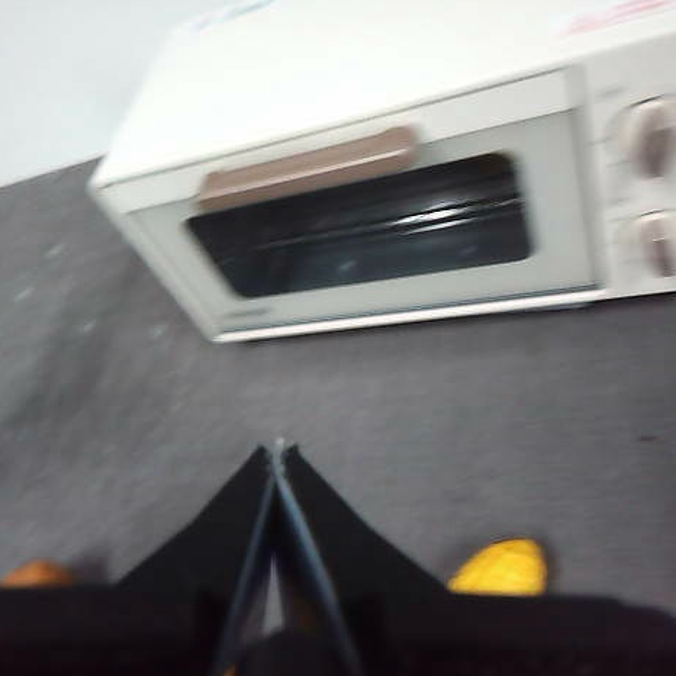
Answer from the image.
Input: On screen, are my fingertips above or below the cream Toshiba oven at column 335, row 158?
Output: Below.
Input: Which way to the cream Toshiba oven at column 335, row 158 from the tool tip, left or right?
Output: Right.
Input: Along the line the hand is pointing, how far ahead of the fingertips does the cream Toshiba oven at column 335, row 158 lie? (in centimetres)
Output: 25.5 centimetres.
